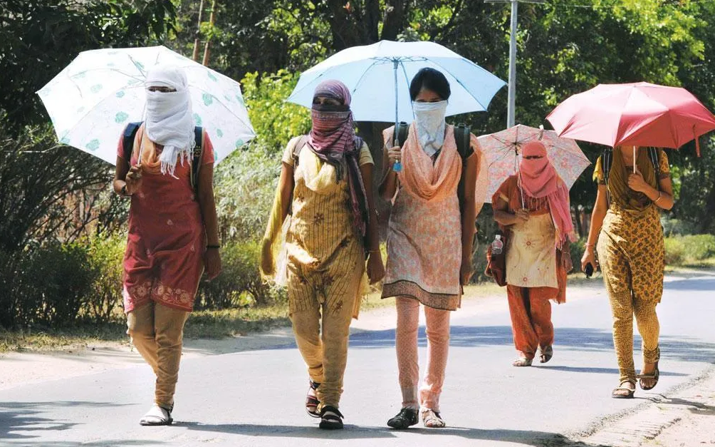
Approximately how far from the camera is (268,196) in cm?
2058

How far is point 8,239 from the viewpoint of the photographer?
584 inches

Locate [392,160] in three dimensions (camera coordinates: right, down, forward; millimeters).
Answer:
(205, -368, 6704)

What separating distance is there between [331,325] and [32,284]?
23.9ft

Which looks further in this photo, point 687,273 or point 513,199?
point 687,273

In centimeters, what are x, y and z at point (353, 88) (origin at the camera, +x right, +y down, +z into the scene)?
(-3, -99, 845)

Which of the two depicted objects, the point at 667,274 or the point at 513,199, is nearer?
the point at 513,199

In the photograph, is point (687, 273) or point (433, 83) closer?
point (433, 83)

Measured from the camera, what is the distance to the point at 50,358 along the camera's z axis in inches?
426

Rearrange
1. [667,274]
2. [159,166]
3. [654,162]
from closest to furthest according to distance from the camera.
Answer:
1. [159,166]
2. [654,162]
3. [667,274]

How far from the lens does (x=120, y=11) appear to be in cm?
1386

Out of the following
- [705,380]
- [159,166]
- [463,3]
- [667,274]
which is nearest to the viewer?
[159,166]

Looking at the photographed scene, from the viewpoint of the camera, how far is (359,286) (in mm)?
6667

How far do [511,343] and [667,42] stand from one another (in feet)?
74.6

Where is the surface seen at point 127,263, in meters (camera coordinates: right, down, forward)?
(-1.33, 0.23, 6.69)

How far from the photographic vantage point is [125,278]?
6.70m

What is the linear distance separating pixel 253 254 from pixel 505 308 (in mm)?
4243

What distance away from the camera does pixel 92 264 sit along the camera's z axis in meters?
13.8

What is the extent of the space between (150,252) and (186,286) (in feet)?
0.93

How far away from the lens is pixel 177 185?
6.66 metres

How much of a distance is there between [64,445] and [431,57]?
3.86m

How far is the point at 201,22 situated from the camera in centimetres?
3381

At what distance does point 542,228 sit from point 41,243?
8.89 meters
